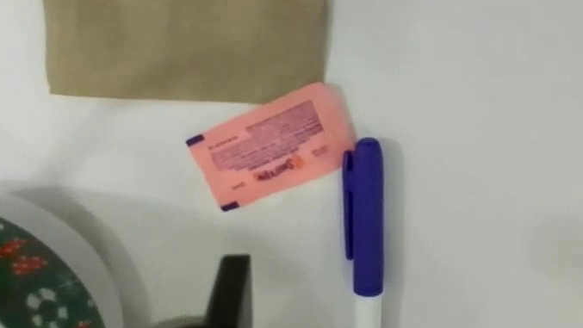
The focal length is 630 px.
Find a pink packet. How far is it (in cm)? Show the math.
Position in the image: (275, 148)
Edges: (205, 178), (346, 117)
Apparent size = sqrt((346 - 205)**2 + (178 - 117)**2) = 154 px
Actual size ~ 6.2 cm
Distance from the camera = focal length * actual size / apparent size = 630 * 6.2 / 154 = 25.4 cm
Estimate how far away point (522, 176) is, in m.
0.246
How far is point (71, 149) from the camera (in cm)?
26.0
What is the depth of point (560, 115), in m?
0.238
